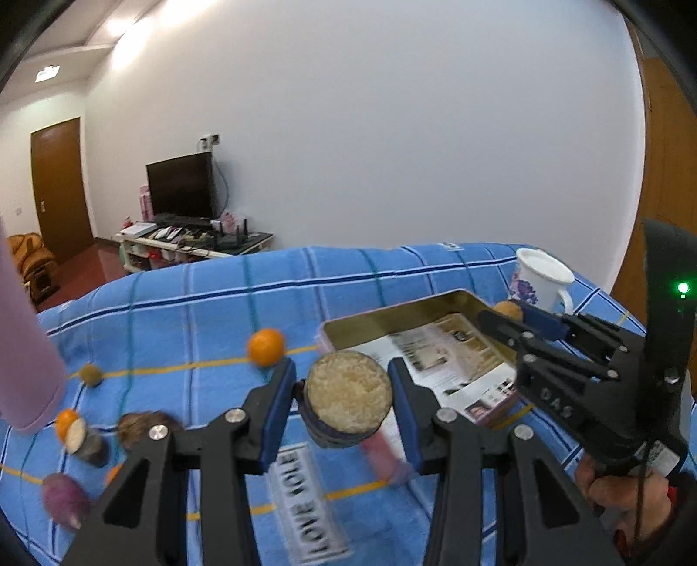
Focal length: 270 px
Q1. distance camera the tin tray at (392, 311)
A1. Approx. 0.277 meters

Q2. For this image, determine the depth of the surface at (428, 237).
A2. Approx. 1.234 meters

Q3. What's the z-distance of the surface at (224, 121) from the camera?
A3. Approx. 1.276 meters

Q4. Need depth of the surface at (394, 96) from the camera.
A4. Approx. 0.949 meters

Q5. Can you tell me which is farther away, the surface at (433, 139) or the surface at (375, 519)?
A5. The surface at (433, 139)

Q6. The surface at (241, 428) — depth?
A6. Approx. 0.071 meters

